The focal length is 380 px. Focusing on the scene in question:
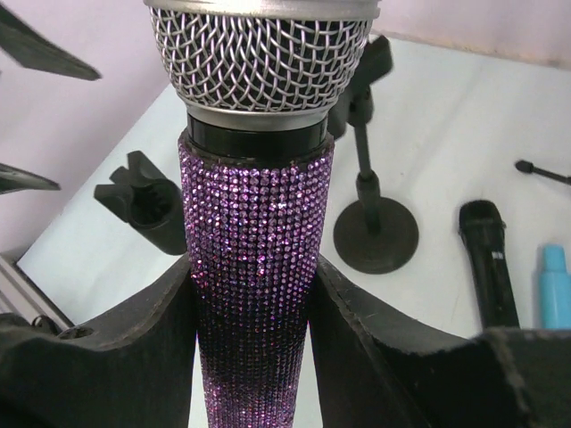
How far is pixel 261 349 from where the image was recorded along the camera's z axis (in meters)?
0.114

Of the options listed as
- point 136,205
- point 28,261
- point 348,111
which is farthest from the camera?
point 28,261

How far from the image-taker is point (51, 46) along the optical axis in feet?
0.864

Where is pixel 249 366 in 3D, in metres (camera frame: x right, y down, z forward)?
(-0.011, 0.047, 0.117)

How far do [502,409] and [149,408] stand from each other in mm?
62

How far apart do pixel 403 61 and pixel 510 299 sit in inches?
16.67

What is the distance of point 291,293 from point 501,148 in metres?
0.538

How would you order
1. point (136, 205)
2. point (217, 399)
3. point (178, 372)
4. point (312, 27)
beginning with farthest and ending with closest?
point (136, 205) > point (217, 399) > point (178, 372) > point (312, 27)

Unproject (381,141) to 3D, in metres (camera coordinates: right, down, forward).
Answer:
(0.145, -0.111, 0.599)

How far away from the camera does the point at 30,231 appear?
2.420 feet

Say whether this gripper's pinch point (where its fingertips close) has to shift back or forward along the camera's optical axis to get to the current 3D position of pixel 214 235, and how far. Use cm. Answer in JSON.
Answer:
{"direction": "back", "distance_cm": 5.3}

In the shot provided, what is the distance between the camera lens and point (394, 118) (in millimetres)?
613

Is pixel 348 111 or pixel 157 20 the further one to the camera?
pixel 348 111

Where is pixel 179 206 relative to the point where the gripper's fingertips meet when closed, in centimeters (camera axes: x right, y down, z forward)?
(-6.1, -2.3, 11.4)

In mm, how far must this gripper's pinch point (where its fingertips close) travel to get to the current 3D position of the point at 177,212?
129

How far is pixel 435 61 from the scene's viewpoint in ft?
2.117

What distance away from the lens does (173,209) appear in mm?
264

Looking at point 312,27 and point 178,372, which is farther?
point 178,372

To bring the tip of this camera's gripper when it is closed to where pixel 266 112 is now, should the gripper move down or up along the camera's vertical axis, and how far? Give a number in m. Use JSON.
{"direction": "up", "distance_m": 0.038}

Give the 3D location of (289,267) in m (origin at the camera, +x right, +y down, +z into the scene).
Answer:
(0.001, 0.014, 0.102)

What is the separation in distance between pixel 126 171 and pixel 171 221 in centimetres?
7.8

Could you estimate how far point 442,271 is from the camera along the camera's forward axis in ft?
1.604

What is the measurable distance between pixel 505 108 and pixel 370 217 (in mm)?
280

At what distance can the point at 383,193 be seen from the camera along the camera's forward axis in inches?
21.91

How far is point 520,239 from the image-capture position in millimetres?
484

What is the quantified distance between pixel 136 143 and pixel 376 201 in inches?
20.21

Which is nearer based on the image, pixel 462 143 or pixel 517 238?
pixel 517 238
